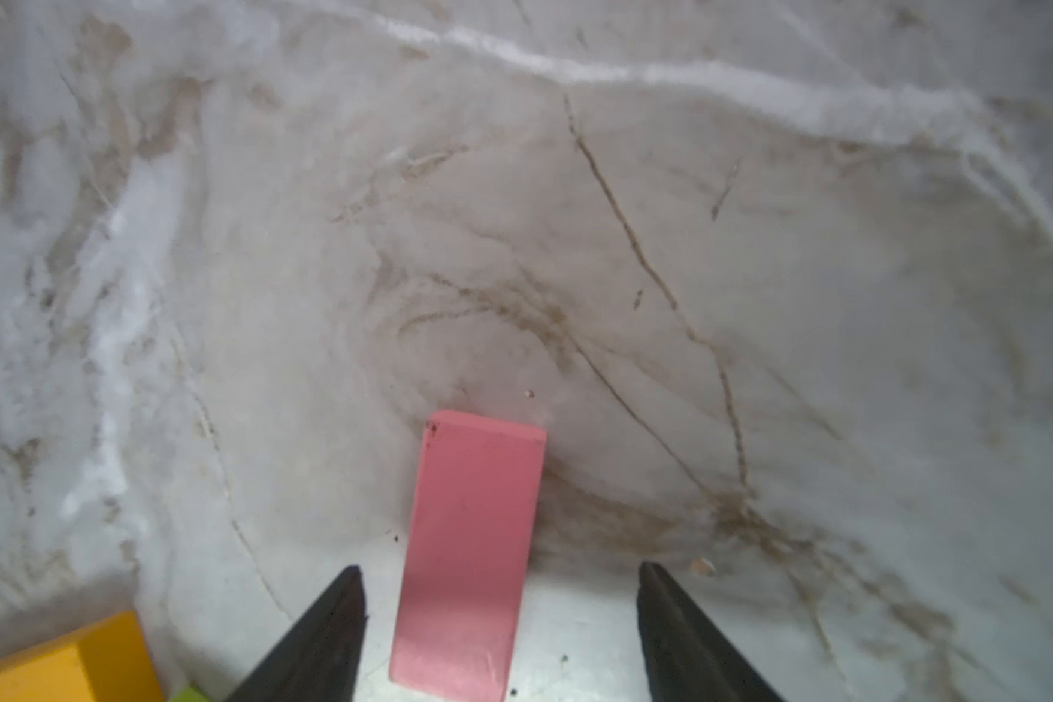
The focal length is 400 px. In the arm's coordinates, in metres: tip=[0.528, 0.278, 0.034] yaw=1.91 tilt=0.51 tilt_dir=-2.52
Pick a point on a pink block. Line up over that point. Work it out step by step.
Pink block: pixel (465, 559)
Where the gripper would land: (506, 587)
Offset right in the image ≈ -0.008 m
Offset up in the image ≈ 0.006 m
Image right, in the arm's axes = (cos(yaw), sin(yaw)) = (cos(1.91), sin(1.91)) = (-0.333, 0.943)
Image up, in the arm's axes = (-sin(yaw), cos(yaw)) = (-0.943, -0.333)
Move = offset right × image right + offset up × image up = -0.008 × (-0.333, 0.943) + 0.006 × (-0.943, -0.333) = (-0.003, -0.010) m
Goal = tip + move = (0.528, 0.278) + (-0.003, -0.010) = (0.525, 0.268) m
Length of the move = √((-0.003)² + (-0.010)²) = 0.010 m
Already lined up (within 0.02 m)? 0.010 < 0.02, so yes
